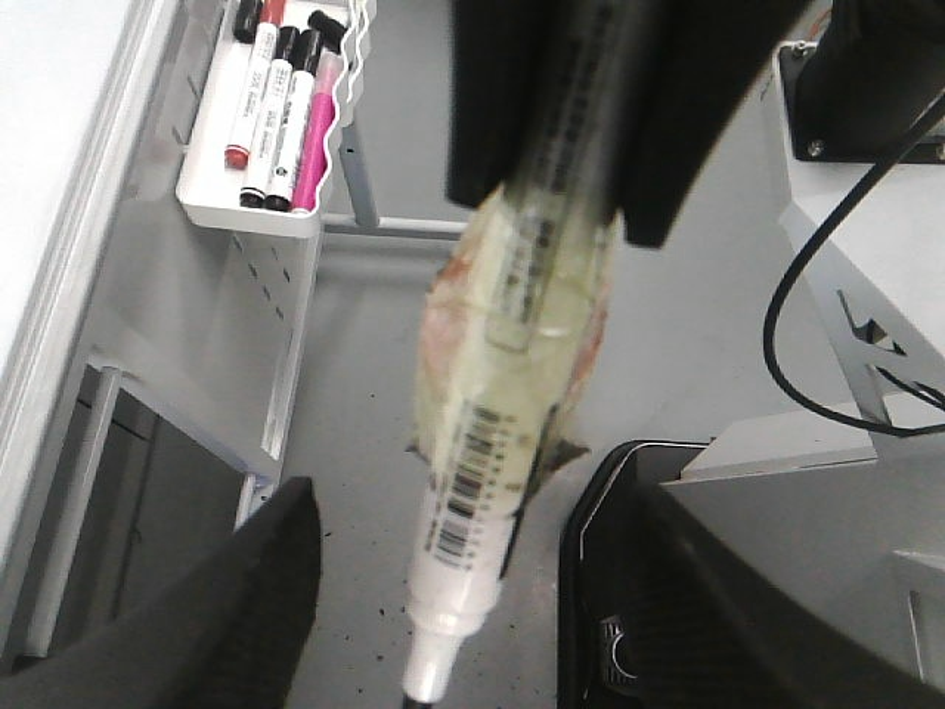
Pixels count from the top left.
Question: What distance separates the marker near (488, 501) from the camera?
Answer: 3.8 inches

Question: The gripper should point straight at the marker near (488, 501). How far must it move in each in-plane direction?
Answer: Right 0.1 inches, then up 0.6 inches

